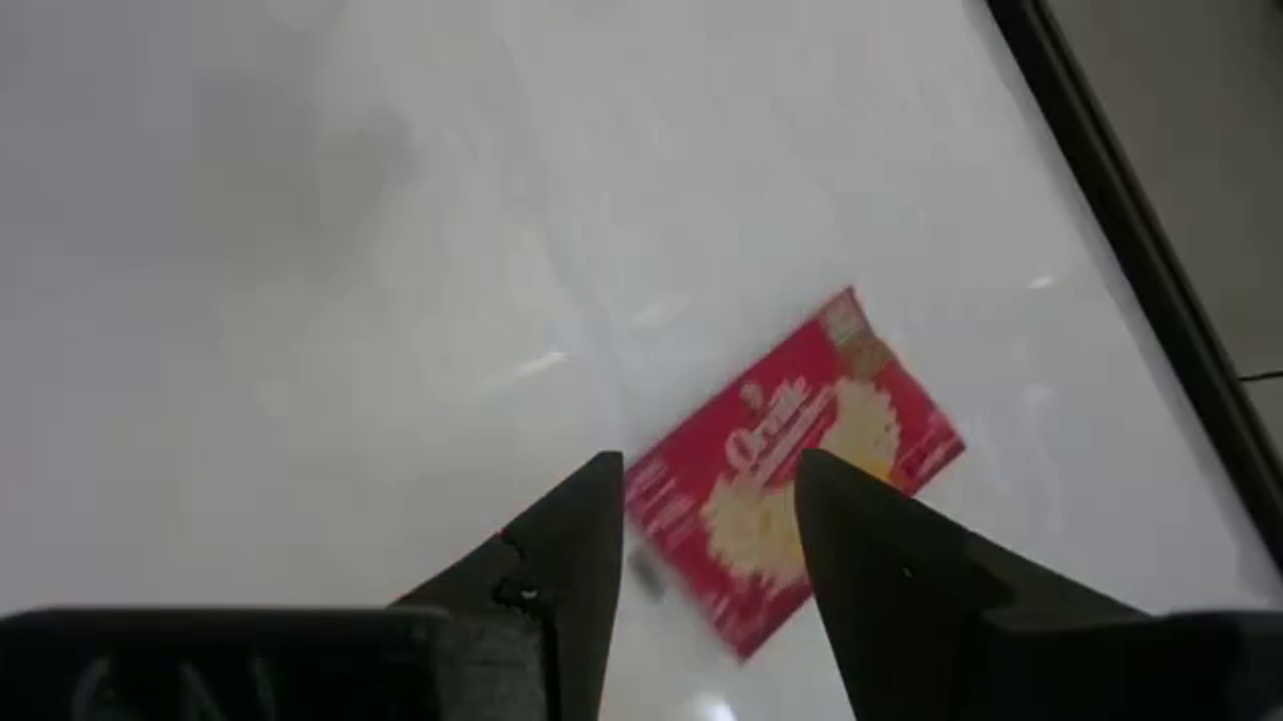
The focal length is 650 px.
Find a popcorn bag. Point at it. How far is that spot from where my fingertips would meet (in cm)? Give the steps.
Where the fingertips would meet: at (705, 476), depth ≈ 10.9 cm
Popcorn bag: at (826, 397), depth ≈ 31.6 cm
Forward = object depth - fingertip depth = 31.6 - 10.9 = 20.7 cm
Right of the fingertips ≈ 7.9 cm
Down from the fingertips ≈ -0.3 cm
Distance = √(forward² + right² + down²) = √(20.7² + 7.9² + (-0.3)²) = 22.2 cm
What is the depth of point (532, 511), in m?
0.081
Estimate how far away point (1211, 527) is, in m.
0.369
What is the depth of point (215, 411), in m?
0.270
